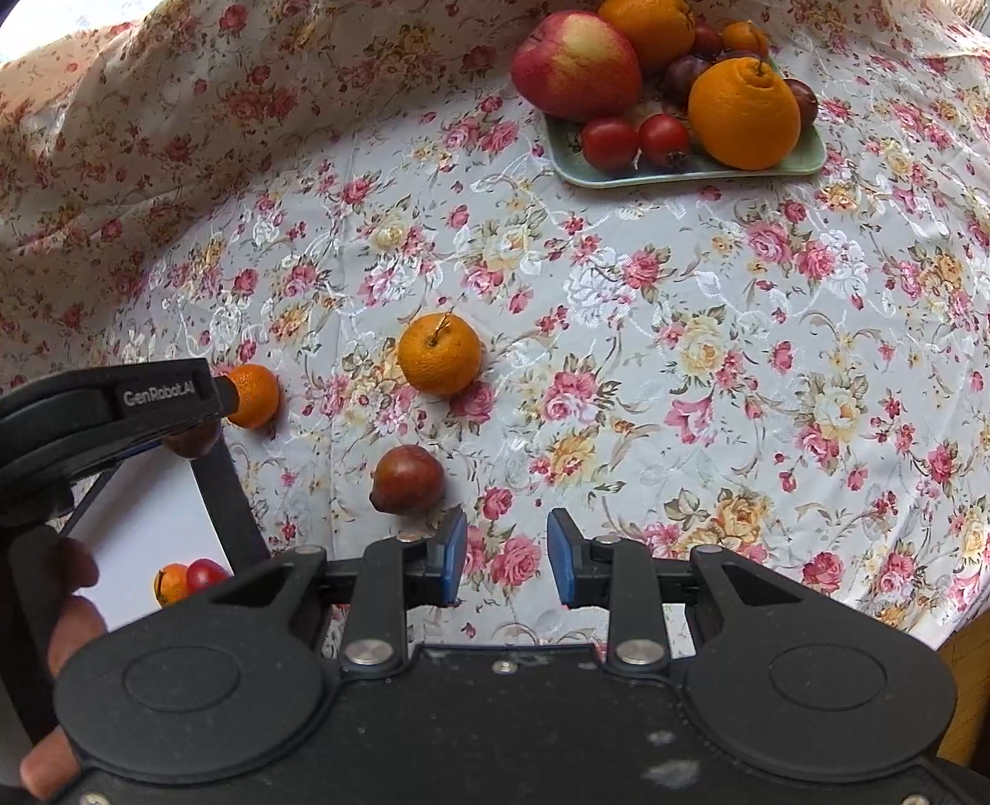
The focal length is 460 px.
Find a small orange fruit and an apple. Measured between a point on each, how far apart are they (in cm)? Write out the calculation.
Small orange fruit: pixel (438, 347), depth ≈ 22.3 cm
Apple: pixel (575, 68), depth ≈ 20.1 cm
Gap in the image plane ≈ 17.1 cm
Depth gap = 22.3 - 20.1 = 2.2 cm
Total distance = √(gap in the image plane² + depth gap²) = √(17.1² + 2.2²) = 17.2 cm
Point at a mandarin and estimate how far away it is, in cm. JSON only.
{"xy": [744, 116], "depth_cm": 18.8}
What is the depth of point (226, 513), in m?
0.24
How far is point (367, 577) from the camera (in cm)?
7.7
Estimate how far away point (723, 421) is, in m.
0.22
